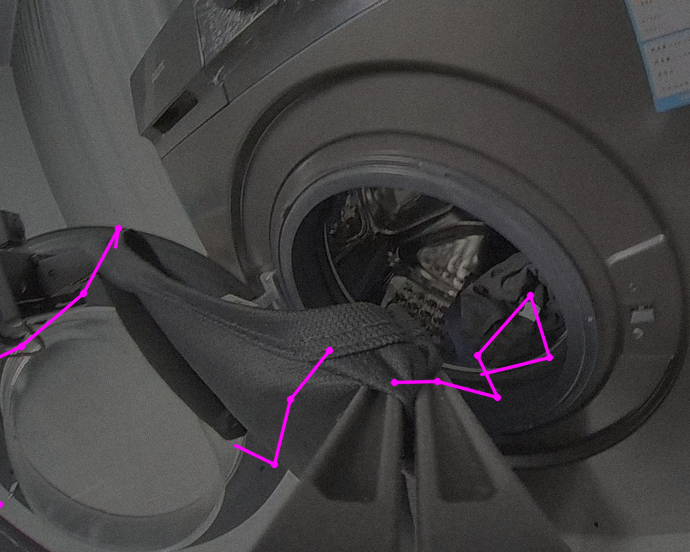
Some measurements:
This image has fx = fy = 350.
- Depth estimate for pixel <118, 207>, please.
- 78.3 in
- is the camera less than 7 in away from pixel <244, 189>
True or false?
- false
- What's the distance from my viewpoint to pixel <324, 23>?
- 7.7 in
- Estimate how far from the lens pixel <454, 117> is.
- 7.8 in
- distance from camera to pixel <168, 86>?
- 12.9 in
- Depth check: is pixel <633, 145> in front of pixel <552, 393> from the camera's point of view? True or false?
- true
